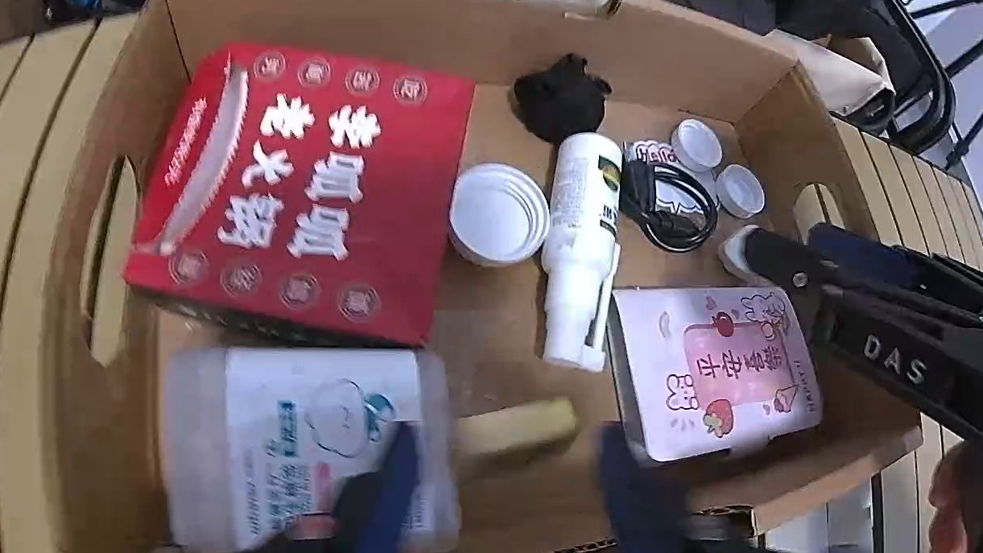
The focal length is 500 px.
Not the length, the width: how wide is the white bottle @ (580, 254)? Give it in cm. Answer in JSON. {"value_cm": 2.9}
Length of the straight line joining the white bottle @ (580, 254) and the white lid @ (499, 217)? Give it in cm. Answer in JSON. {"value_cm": 3.3}
